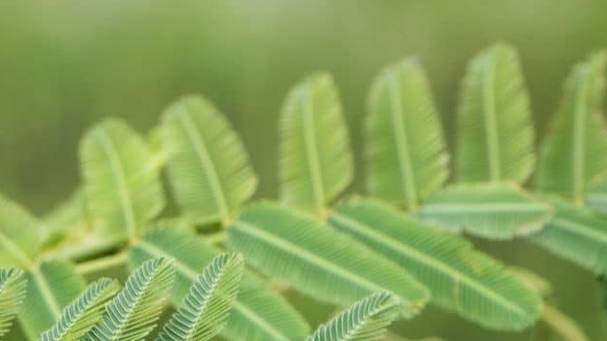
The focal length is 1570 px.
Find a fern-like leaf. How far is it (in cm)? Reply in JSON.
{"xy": [444, 265], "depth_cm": 33.6}
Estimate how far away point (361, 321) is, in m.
0.268
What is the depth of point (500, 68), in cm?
37.0
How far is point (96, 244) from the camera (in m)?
0.355
